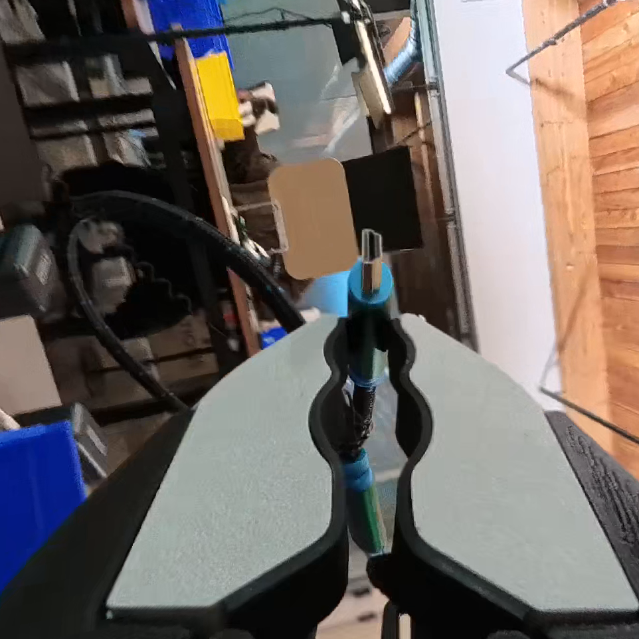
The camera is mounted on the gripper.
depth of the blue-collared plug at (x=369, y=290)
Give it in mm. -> About 127 millimetres
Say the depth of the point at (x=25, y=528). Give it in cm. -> About 33.9 centimetres
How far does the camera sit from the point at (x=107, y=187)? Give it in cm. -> About 178.7 centimetres
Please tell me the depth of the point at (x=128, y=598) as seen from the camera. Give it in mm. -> About 65 millimetres
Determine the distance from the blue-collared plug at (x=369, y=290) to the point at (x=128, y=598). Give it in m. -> About 0.082 metres
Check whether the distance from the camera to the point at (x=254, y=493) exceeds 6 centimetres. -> Yes
